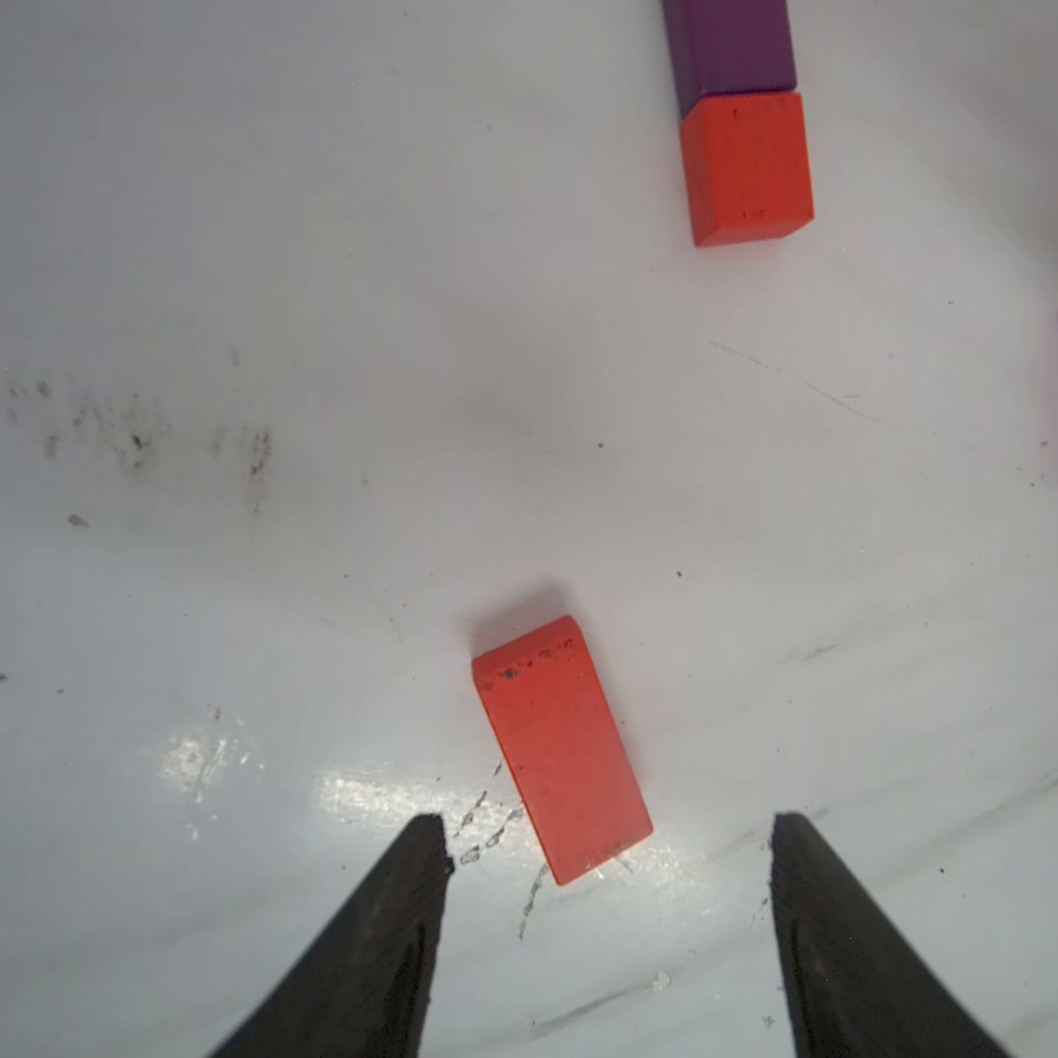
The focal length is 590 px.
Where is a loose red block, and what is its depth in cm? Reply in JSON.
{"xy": [562, 747], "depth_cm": 15.4}
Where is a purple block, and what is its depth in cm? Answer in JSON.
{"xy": [730, 46], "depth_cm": 14.9}
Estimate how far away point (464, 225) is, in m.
0.149
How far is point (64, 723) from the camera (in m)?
0.137
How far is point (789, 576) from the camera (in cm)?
18.4
